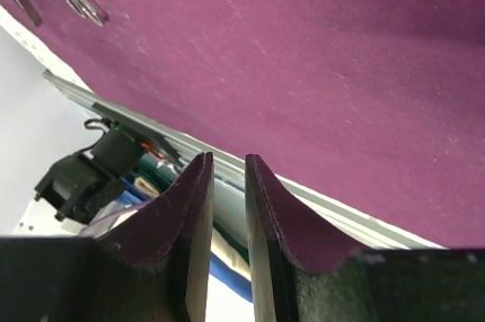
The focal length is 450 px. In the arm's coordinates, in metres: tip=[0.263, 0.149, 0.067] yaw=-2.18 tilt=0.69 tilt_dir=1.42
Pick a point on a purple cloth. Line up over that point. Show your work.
Purple cloth: pixel (347, 5)
Going straight down, the gripper lands at: (320, 41)
Gap right in the picture ≈ 0.005 m
Gap up in the picture ≈ 0.026 m
Picture right, in the arm's axes = (cos(yaw), sin(yaw)) = (cos(-2.18), sin(-2.18)) = (-0.572, -0.820)
Picture up, in the arm's axes = (-sin(yaw), cos(yaw)) = (0.820, -0.572)
Move = gap right × picture right + gap up × picture up = 0.005 × (-0.572, -0.820) + 0.026 × (0.820, -0.572) = (0.018, -0.019) m
New position = tip + move = (0.263, 0.149) + (0.018, -0.019) = (0.281, 0.130) m
Distance to move = √(0.018² + (-0.019)²) = 0.026 m
Already lined up (within 0.02 m)? 0.026 ≥ 0.02, so no
